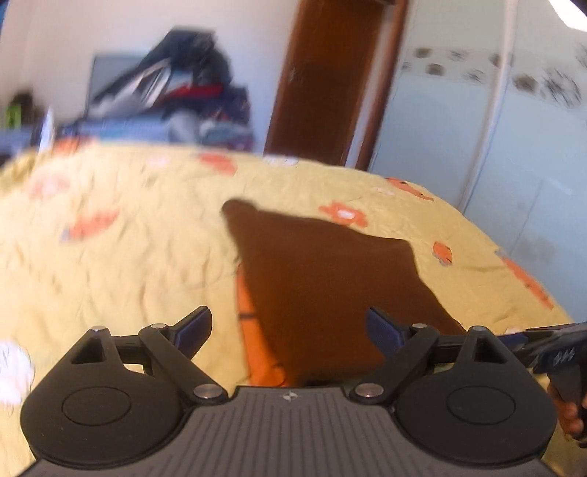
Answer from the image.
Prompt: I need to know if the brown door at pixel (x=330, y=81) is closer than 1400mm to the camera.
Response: No

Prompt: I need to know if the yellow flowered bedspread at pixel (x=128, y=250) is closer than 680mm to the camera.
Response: Yes

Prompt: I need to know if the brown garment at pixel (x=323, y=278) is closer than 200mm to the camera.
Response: No

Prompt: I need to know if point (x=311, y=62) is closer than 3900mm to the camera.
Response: Yes

